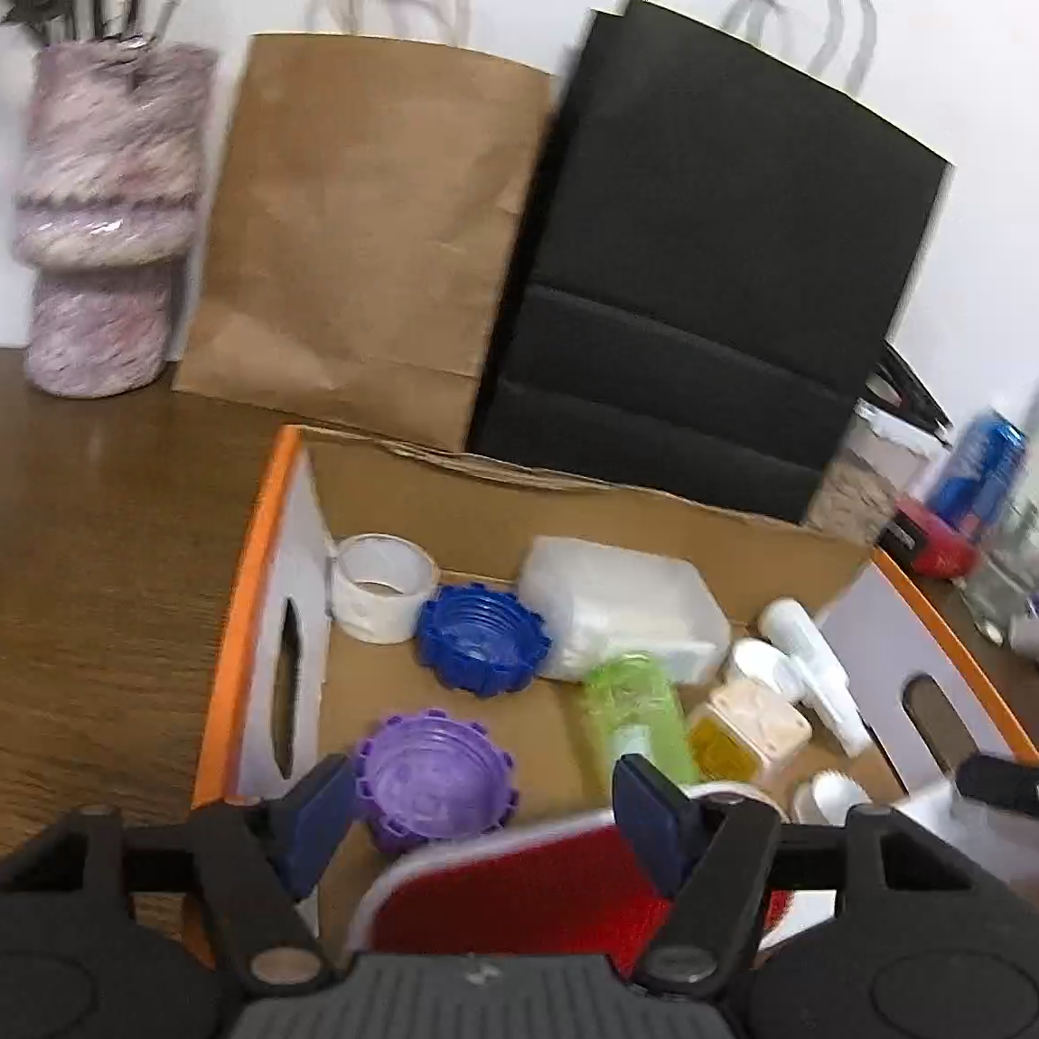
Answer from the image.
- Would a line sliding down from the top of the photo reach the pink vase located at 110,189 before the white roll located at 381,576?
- Yes.
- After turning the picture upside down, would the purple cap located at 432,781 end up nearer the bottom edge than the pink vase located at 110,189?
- No.
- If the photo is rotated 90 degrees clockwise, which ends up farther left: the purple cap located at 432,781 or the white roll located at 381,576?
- The purple cap.
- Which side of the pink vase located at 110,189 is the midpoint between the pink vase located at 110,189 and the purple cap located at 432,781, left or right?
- Right.
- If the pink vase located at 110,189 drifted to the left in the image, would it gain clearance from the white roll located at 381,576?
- Yes.
